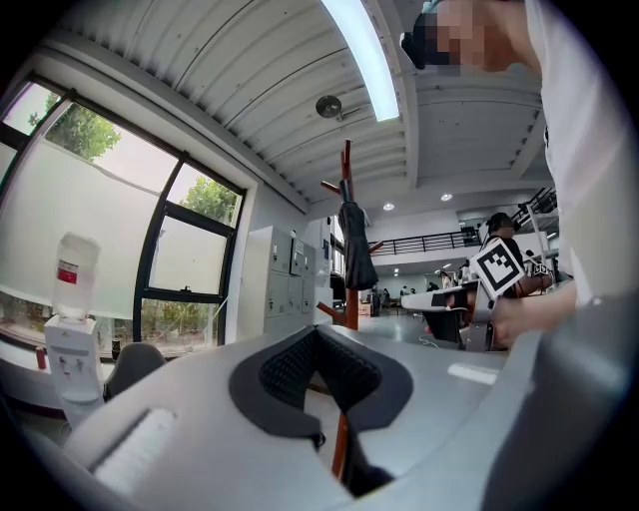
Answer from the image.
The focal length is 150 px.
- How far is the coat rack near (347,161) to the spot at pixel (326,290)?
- ~2.31 meters
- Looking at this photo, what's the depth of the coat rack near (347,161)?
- ~0.47 meters
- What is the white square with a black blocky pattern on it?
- It is a printed visual marker, like the tags cameras use for tracking.
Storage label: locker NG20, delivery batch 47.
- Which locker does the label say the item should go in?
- The label says it should go in locker NG20.
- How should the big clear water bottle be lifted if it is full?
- With both hands, keeping it steady
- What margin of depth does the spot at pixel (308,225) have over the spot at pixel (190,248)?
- ~1.71 meters
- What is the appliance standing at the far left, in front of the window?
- A water dispenser
